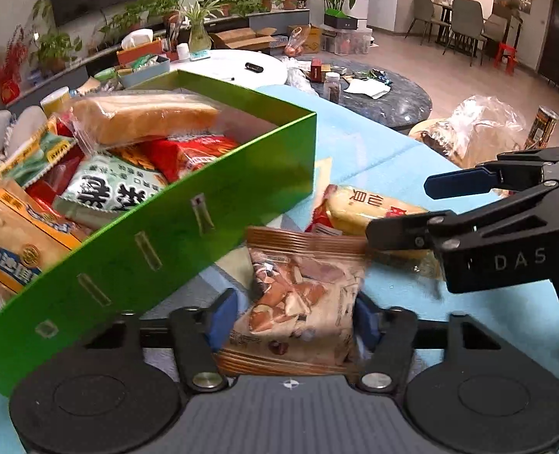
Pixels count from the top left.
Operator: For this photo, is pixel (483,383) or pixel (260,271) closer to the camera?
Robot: Pixel (483,383)
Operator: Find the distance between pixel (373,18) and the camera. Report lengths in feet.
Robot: 10.9 feet
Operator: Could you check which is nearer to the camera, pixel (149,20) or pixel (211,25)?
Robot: Pixel (149,20)
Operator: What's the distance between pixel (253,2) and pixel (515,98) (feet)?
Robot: 9.5 feet
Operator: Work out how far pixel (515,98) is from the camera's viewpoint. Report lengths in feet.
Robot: 7.1 feet
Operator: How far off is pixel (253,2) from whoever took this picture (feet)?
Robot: 6.3 feet
